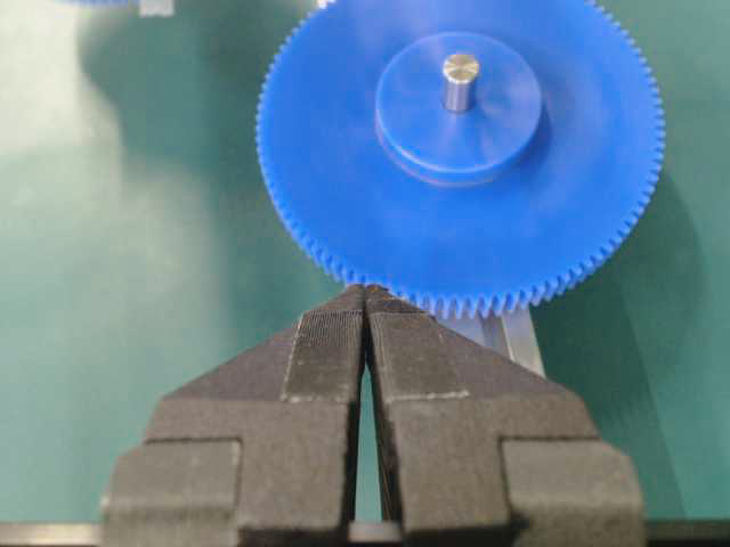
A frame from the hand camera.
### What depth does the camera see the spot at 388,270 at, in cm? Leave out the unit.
25.0

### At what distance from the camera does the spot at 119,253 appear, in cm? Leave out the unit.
32.0

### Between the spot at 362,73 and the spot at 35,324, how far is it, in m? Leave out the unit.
0.170

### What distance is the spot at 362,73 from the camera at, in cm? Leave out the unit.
27.8

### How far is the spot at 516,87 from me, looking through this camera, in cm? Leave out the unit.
25.9

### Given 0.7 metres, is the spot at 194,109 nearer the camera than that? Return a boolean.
true

